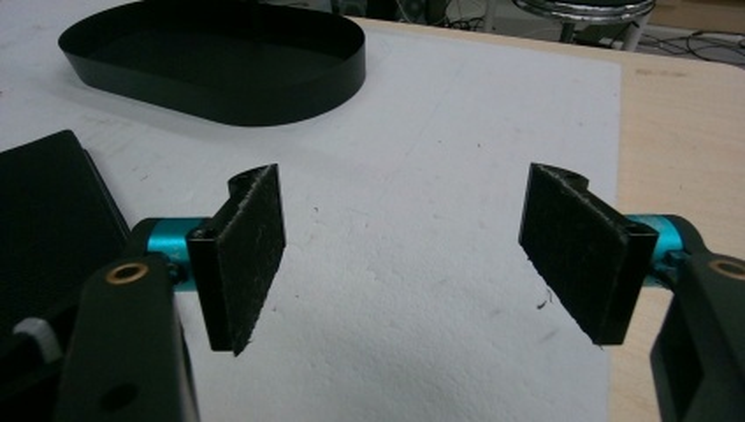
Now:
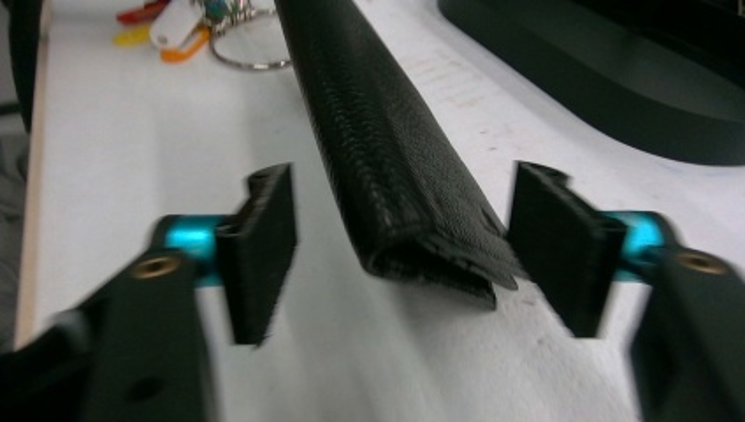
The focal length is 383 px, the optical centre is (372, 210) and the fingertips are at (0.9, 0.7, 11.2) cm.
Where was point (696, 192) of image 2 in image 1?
[306, 139]
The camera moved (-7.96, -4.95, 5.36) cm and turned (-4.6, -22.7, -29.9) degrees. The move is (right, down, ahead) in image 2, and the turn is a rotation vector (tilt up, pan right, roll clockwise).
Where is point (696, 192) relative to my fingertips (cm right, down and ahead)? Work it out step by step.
Same point in image 1: (306, 139)
Lens distortion: small
With the camera's turn undone = (306, 139) rotated by (4.6, 22.7, 29.9) degrees = (509, 121)
Parallax in x = 509 - 696 = -187 px
Pixels from centre = 509 - 372 = 137 px
Depth = (focal length × move right - pixels from centre × move ahead) / parallax = (383 × (-7.96) - 137 × 5.36) / (-187) = (-3048.68 - 734.32) / (-187) = -3783 / (-187) = 20.2 cm
Right of the camera ≈ 17.3 cm
Down from the camera ≈ -1.0 cm
From the fingertips = (right, down, depth) - fingertips = (17.3, -1.0, 20.2) - (0.9, 0.7, 11.2) = (16.4, -1.7, 9.0) cm
Between the fingers? no
